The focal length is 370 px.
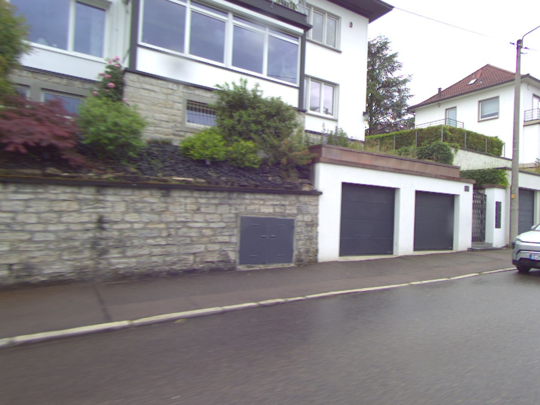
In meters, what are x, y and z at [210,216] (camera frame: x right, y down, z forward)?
(-1.33, 0.31, 8.41)

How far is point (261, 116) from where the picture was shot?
1062 cm

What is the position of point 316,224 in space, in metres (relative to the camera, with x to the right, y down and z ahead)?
(1.28, 0.57, 10.01)

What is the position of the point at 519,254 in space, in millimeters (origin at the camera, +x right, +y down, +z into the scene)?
(6309, 1270, 9047)

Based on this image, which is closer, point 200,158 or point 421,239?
point 200,158

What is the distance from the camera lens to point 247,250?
874 centimetres

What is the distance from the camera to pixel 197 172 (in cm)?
851

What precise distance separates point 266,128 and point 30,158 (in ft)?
18.8

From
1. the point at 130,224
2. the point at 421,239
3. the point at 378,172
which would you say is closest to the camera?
the point at 130,224

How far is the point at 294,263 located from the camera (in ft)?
30.7

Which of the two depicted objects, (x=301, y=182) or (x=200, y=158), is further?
(x=301, y=182)

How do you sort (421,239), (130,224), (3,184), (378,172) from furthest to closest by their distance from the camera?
1. (421,239)
2. (378,172)
3. (130,224)
4. (3,184)

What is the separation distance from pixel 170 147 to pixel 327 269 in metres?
4.79

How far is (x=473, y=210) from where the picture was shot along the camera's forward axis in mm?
15166

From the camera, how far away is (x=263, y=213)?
9.10m

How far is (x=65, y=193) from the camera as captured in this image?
23.1ft

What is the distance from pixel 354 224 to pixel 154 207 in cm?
589

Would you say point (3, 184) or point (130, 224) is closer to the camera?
point (3, 184)

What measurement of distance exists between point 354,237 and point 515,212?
8069 millimetres

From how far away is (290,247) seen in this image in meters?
9.45

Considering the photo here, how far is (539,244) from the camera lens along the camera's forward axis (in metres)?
8.78

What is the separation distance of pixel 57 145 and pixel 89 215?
1416 mm

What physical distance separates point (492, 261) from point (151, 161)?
9738 millimetres
